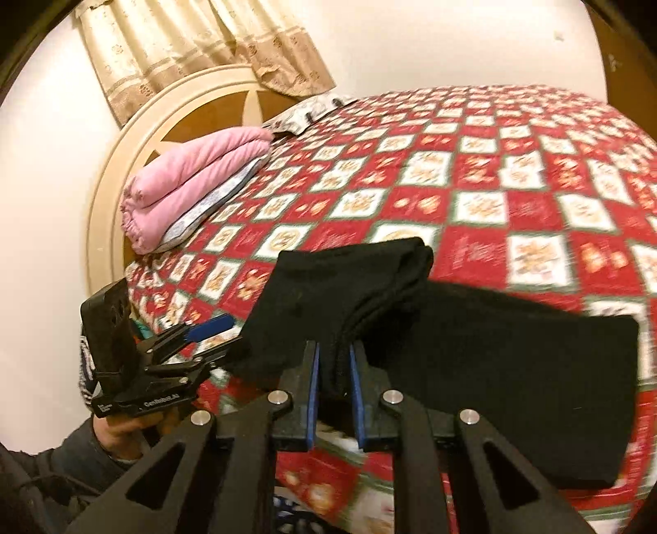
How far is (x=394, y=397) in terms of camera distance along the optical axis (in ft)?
0.244

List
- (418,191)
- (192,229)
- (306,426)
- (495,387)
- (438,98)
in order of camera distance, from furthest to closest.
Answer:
(438,98) → (192,229) → (418,191) → (495,387) → (306,426)

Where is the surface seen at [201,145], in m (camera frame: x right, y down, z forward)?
(-0.391, -0.414, 0.619)

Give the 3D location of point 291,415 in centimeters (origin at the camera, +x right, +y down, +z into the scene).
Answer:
(-1.2, 4.2, 7.0)

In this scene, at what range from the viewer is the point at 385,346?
0.686ft

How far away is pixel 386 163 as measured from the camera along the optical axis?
1.478 ft

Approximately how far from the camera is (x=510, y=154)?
1.101 feet

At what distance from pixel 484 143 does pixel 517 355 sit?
0.452 meters

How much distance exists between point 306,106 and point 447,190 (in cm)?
98.7

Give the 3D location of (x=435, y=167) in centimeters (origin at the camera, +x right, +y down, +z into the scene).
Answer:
(18.6, -20.0, 38.5)

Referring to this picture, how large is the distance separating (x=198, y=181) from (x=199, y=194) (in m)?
0.040

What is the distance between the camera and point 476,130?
1.448ft

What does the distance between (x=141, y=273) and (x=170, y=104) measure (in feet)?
2.428

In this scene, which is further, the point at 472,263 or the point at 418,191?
the point at 418,191

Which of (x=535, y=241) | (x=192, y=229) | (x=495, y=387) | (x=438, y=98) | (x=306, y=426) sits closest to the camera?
(x=306, y=426)

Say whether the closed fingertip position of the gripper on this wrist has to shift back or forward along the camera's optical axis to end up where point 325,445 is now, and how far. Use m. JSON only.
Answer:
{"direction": "forward", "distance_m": 0.054}

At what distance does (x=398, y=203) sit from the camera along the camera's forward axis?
344 mm

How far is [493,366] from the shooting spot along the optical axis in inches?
6.14

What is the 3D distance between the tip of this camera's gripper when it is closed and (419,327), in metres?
0.108

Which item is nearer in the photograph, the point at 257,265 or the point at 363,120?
the point at 257,265

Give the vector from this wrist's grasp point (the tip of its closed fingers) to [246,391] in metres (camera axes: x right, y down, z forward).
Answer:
(-0.093, 0.085, 0.122)

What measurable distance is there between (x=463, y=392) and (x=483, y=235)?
184 millimetres

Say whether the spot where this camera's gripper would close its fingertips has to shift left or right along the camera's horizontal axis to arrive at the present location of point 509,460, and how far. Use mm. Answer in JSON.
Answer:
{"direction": "right", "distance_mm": 48}

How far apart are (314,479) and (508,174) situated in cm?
47.1

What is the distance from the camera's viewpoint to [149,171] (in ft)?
1.675

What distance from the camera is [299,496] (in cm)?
16.4
